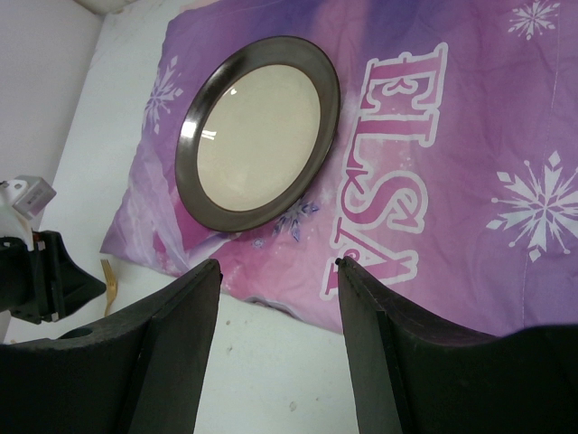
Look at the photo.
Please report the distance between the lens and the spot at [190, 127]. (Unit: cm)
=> About 44.6 centimeters
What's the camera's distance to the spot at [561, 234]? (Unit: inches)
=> About 9.1 inches
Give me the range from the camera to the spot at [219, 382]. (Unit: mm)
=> About 367 millimeters
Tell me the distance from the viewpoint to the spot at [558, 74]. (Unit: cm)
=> About 25.4 centimeters
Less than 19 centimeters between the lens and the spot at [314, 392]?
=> No
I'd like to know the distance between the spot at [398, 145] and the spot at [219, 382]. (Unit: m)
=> About 0.293 meters
